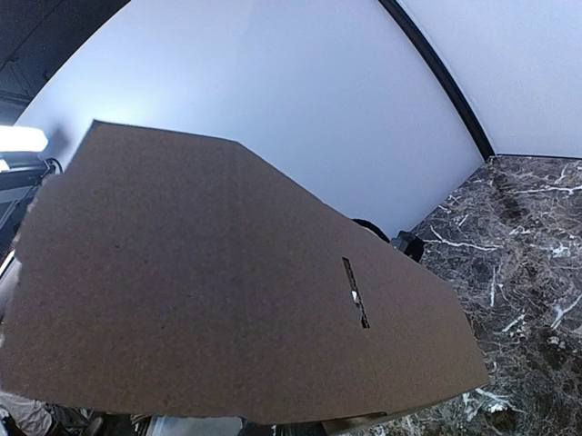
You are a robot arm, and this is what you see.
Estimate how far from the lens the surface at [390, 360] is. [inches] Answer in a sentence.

From where the picture was taken, the surface at [390, 360] is about 4.0 inches away.

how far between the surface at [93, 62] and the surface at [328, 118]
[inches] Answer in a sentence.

The surface at [93, 62] and the surface at [328, 118] are 24.8 inches apart.

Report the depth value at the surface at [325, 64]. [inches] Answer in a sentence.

The camera is separated from the surface at [325, 64] by 27.4 inches.

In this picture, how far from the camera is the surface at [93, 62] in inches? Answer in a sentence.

The estimated depth of the surface at [93, 62] from the camera is 24.9 inches.

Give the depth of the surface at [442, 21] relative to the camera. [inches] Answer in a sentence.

The depth at the surface at [442, 21] is 22.8 inches.

